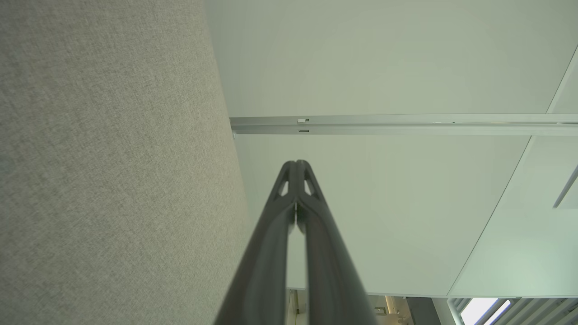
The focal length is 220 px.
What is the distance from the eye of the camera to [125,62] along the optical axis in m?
0.168

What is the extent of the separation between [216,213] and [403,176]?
599 millimetres

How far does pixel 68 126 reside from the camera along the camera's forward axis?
0.128 m

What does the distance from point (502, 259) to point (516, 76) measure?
0.747 meters

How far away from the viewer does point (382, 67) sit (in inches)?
21.80

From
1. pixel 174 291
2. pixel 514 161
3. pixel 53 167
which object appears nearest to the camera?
pixel 53 167

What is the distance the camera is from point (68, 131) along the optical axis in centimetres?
12.8

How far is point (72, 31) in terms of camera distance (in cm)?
12.7

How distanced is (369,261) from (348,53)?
808 millimetres

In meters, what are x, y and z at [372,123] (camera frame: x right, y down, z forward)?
(0.241, -0.092, 0.632)

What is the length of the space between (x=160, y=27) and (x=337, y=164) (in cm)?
60.1

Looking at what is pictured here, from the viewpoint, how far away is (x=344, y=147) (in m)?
0.687

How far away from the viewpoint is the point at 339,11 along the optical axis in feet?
1.654

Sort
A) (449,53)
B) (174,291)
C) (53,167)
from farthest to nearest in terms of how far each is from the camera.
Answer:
(449,53) → (174,291) → (53,167)

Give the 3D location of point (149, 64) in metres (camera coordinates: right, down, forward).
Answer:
(-0.123, -0.081, 0.192)

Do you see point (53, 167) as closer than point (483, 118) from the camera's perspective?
Yes

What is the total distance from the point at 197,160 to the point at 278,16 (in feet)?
1.448

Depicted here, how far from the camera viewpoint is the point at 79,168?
5.32 inches

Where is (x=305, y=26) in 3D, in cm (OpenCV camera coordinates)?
(4.3, -31.7, 53.5)

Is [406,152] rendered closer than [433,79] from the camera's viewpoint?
No

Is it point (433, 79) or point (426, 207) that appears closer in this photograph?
point (433, 79)

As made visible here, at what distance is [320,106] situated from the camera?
646 millimetres

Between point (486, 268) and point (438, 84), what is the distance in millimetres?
828
